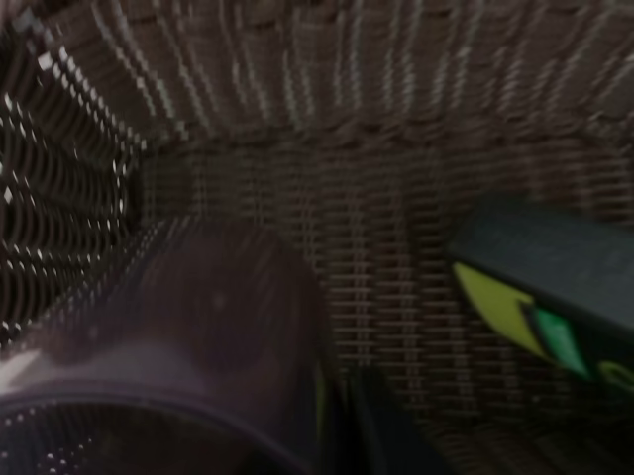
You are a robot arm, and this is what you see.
Quick one: depth of the dark green bottle near (540, 282)?
A) 20.0cm
B) 33.5cm
C) 12.0cm
-> A)
Quick one: depth of the point at (357, 347)?
A) 6.0cm
B) 26.6cm
C) 16.2cm
D) 9.9cm
-> B)
Quick one: depth of the point at (362, 26)?
A) 22.7cm
B) 73.7cm
C) 132.7cm
D) 40.9cm
-> A)
